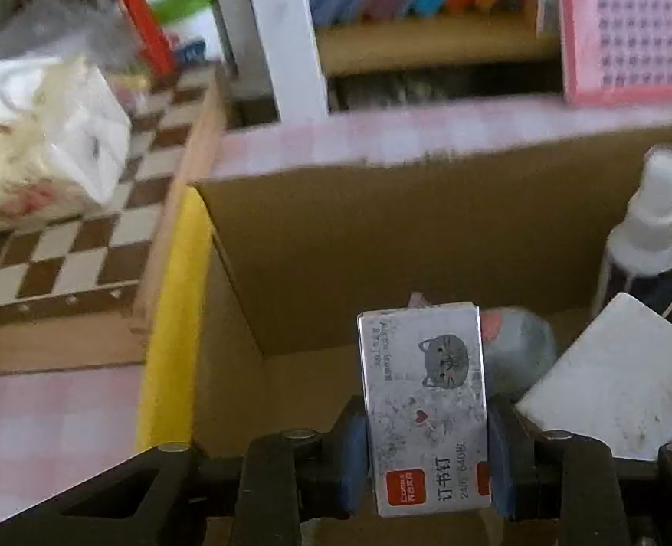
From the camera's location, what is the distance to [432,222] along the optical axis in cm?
23.6

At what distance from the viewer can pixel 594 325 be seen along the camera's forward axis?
158 mm

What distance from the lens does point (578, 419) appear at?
0.144m

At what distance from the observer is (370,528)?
0.231 metres

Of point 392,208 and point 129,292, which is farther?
point 129,292

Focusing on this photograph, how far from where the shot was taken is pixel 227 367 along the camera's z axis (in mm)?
229

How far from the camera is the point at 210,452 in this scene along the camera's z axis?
185 mm

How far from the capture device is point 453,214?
234 mm

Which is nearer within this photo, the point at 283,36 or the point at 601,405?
the point at 601,405

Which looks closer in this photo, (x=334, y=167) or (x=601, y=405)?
(x=601, y=405)

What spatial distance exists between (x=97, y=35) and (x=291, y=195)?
31.9cm

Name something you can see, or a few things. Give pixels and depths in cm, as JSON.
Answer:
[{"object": "adapter", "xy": [623, 377], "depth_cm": 14.4}, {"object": "pink checked cloth", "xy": [41, 432], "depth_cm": 29.7}, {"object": "open yellow cardboard box", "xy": [168, 295], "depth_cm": 18.6}, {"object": "tissue pack", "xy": [33, 142], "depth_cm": 30.1}, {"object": "small staple box", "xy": [423, 410], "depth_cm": 13.4}, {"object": "chessboard", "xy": [80, 248], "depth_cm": 32.4}]

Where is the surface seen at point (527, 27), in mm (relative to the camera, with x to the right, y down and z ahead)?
(162, -218, 449)

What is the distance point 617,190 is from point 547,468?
0.569ft

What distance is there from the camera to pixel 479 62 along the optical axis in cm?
48.9

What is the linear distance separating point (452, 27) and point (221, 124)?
21.8 centimetres

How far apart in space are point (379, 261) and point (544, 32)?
30.9 cm

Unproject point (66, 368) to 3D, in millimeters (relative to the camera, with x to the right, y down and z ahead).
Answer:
(-168, 58, 323)
